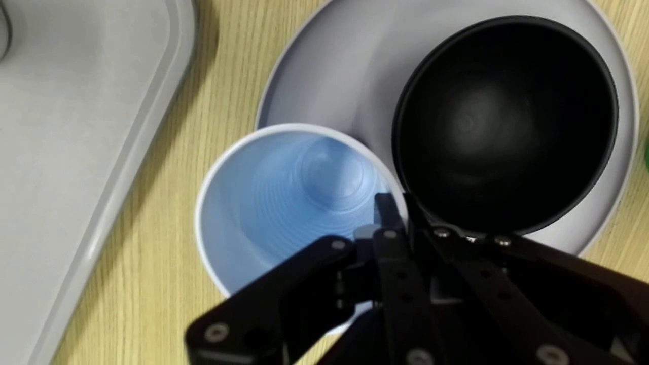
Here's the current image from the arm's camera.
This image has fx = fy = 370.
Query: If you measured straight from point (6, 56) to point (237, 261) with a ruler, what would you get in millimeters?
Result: Just about 211 mm.
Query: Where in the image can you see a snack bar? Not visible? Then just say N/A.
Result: N/A
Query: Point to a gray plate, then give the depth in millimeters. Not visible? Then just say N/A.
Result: (324, 75), 249 mm
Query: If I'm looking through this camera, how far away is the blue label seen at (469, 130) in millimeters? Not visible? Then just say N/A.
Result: N/A
